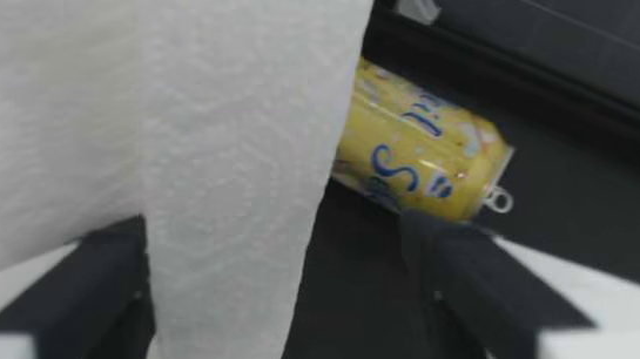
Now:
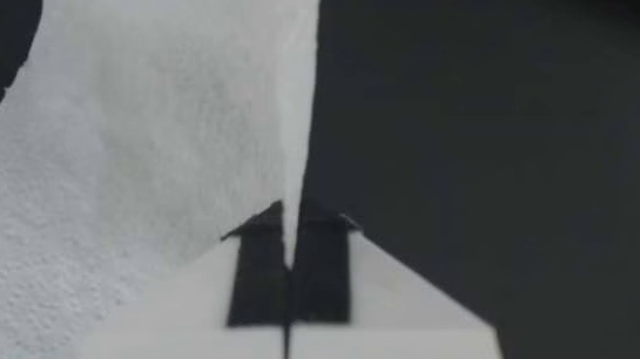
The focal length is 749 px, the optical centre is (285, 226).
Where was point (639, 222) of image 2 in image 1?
out of view
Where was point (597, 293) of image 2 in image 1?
out of view
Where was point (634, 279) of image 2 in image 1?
out of view
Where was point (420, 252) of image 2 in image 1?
out of view
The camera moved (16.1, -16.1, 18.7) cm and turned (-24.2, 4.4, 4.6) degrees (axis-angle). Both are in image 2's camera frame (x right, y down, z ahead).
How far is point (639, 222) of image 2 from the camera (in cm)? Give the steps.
Same point in image 1: out of view, so can't triangulate
Estimated depth: about 25.1 cm
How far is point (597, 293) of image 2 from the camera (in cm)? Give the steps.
Same point in image 1: out of view, so can't triangulate
Estimated depth: about 23.9 cm
